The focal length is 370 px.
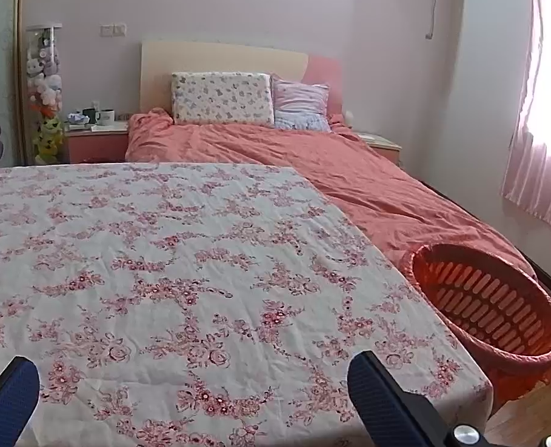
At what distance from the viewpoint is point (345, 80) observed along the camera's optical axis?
111.45 inches

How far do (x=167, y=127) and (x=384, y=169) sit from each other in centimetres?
126.3

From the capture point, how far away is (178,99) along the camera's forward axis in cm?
223.4

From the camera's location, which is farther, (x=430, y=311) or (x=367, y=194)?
(x=367, y=194)

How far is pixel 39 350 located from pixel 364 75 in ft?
10.131

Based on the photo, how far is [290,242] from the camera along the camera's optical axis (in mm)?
462

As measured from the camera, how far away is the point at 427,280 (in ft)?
1.870

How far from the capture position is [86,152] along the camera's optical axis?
2087 mm

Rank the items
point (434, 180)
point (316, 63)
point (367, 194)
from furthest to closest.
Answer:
point (434, 180) > point (316, 63) > point (367, 194)

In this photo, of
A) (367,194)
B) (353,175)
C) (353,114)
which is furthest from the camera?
(353,114)

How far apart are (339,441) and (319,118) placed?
8.313 feet

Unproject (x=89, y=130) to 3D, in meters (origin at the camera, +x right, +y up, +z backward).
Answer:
(-1.116, 0.598, -2.053)

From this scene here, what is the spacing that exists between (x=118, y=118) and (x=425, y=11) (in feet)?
9.093

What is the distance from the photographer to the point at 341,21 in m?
2.618

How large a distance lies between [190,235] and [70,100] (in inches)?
93.83

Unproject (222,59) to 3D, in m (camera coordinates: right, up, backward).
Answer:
(-0.321, 1.133, -2.393)

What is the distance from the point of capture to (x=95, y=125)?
215.8cm

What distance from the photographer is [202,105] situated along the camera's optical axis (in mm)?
2281

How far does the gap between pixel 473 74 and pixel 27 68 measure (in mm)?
3421

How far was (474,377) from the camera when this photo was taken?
11.40 inches

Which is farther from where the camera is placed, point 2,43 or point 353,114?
point 353,114

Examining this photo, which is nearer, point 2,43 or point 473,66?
point 2,43

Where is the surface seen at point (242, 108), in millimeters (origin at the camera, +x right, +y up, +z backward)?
(-192, 751, -2369)
